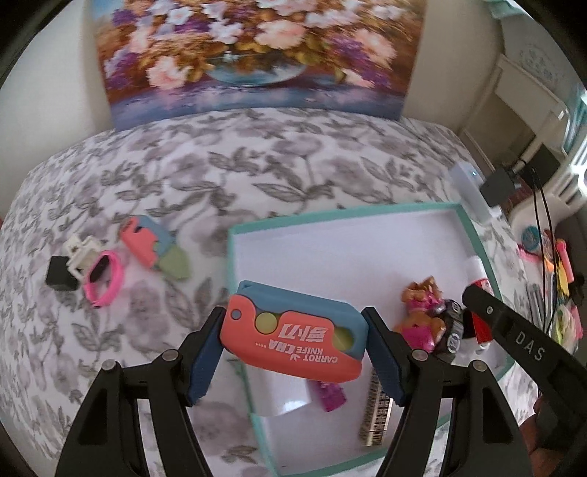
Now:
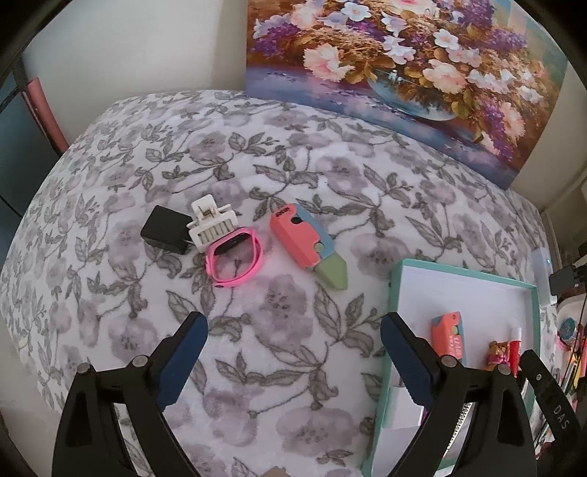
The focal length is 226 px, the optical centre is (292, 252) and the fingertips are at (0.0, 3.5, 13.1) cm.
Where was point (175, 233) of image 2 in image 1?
[63, 274]
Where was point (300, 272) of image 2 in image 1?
[151, 274]
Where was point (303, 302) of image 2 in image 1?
[157, 301]
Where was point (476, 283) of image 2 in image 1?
[359, 223]
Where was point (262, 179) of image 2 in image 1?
[119, 203]
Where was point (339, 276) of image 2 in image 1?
[179, 267]
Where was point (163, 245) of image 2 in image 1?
[61, 287]
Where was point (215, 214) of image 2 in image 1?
[80, 247]
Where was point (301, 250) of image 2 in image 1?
[143, 254]
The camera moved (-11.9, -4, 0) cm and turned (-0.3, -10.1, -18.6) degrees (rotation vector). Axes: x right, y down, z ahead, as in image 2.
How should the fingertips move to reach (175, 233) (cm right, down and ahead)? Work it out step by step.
Same point in image 1: (63, 274)
Lens distortion: too large to triangulate
Depth ≈ 21.2 cm
Right of the camera ≈ -12.2 cm
Down from the camera ≈ -1.9 cm
Offset = (right, down, depth) − fingertips = (-12.2, -1.9, 21.2) − (0.0, 3.5, 13.1) = (-12.2, -5.4, 8.1) cm
Between the fingers? no
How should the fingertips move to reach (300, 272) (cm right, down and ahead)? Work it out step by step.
Same point in image 1: (151, 274)
Lens distortion: too large to triangulate
Depth ≈ 22.7 cm
Right of the camera = (x − centre x) × depth / focal length = (300 − 292) × 22.7 / 226 = 0.8 cm
Down from the camera = (y − centre y) × depth / focal length = (272 − 252) × 22.7 / 226 = 2.0 cm
Offset = (right, down, depth) − fingertips = (0.8, 2.0, 22.7) − (0.0, 3.5, 13.1) = (0.8, -1.5, 9.6) cm
Between the fingers? no
